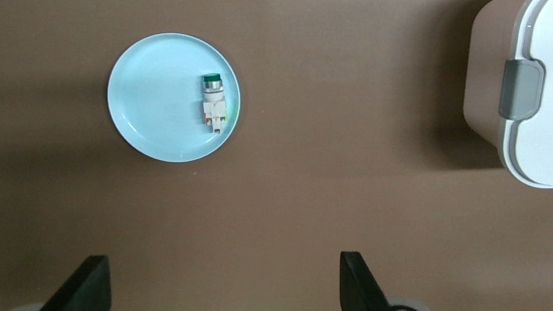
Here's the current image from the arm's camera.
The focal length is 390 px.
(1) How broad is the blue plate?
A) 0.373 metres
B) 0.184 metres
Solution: B)
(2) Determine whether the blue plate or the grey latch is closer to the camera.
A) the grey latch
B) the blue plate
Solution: A)
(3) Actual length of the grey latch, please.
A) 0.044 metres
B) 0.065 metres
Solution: B)
